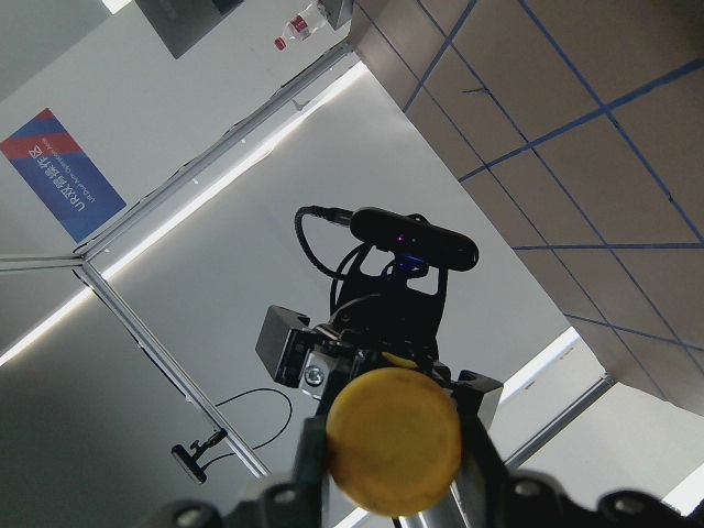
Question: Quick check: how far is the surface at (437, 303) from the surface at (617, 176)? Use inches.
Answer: That's roughly 23.3 in.

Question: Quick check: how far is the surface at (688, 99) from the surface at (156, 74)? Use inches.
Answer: That's roughly 98.0 in.

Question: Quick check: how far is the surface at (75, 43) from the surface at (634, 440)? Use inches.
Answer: That's roughly 131.6 in.

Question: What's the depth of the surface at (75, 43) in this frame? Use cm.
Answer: That's 249.3 cm.

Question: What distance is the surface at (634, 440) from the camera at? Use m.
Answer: The surface at (634, 440) sits about 2.441 m away.

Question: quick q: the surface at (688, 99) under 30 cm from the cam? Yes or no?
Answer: no

